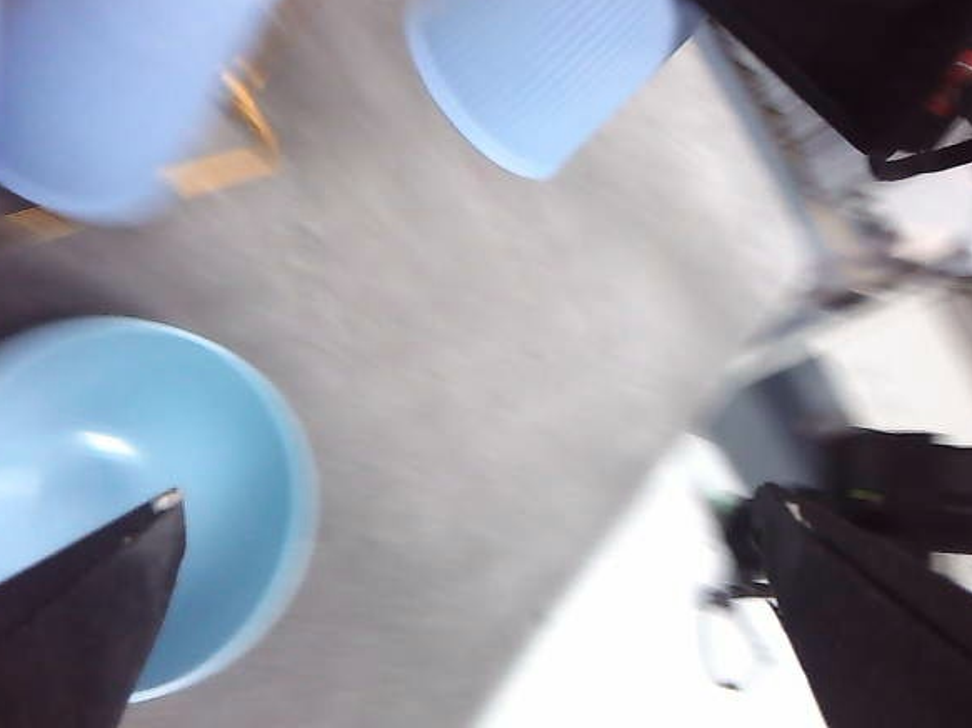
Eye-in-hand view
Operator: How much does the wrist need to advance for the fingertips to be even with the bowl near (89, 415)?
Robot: Roughly 14.1 centimetres.
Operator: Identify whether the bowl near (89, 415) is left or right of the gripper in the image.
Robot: For the bowl near (89, 415), it's left.
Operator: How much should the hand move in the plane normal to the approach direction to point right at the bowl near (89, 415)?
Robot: Move 13.8 centimetres to the left and 5.4 centimetres down.
